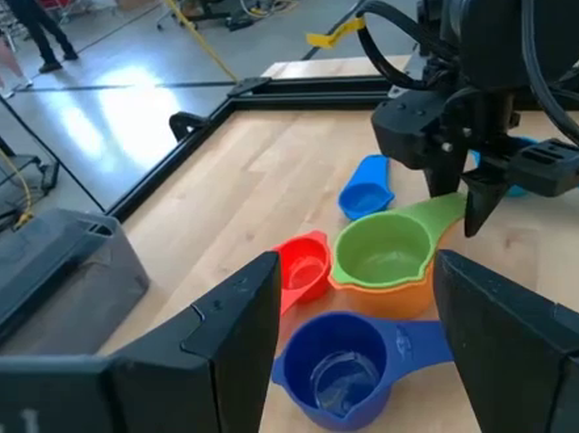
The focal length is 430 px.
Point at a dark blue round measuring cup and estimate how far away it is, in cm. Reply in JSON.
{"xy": [336, 368], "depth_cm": 32.2}
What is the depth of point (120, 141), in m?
2.991
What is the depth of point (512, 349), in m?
0.070
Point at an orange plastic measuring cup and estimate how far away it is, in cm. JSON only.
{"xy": [408, 297], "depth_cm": 32.4}
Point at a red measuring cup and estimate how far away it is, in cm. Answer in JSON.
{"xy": [302, 265], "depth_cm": 40.6}
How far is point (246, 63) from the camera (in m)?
3.407
